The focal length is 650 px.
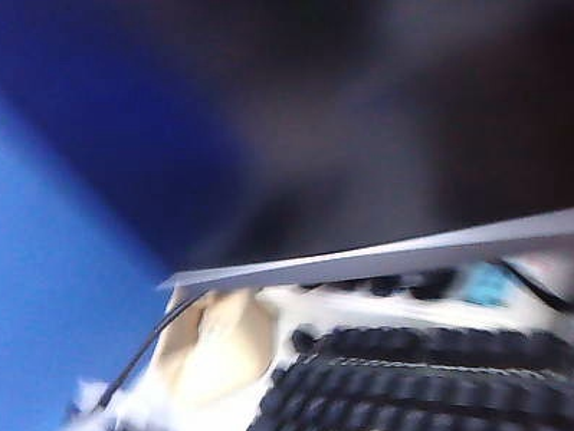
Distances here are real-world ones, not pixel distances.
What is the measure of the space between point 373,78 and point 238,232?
0.136 m

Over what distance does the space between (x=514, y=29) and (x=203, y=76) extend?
0.399 ft

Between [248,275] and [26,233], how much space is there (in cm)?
28.4

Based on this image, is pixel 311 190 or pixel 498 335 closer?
pixel 311 190

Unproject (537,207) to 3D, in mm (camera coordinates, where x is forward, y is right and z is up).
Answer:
(215, 84, 3)

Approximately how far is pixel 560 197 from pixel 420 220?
5.6cm

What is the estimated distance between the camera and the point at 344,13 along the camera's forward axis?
0.195 metres

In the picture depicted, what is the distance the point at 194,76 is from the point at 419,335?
0.214 meters

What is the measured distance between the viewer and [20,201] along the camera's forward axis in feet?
1.825

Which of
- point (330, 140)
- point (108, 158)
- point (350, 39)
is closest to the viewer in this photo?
point (350, 39)

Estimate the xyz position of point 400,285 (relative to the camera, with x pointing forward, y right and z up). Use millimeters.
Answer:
(445, 78, -48)

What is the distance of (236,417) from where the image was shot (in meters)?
0.510

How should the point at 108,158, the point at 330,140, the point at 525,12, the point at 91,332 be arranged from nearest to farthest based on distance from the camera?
1. the point at 525,12
2. the point at 330,140
3. the point at 108,158
4. the point at 91,332

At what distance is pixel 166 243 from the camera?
0.371 m

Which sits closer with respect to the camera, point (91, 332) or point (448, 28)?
point (448, 28)

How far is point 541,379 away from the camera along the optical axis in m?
0.311

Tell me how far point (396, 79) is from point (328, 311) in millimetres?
317

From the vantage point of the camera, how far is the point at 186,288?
0.390m

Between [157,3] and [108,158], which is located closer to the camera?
[157,3]

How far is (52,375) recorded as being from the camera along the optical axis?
56.4 centimetres

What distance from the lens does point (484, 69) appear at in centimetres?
18.5

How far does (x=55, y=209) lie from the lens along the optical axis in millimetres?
576

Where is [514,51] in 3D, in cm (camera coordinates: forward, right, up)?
(17.5, 6.2, 4.5)
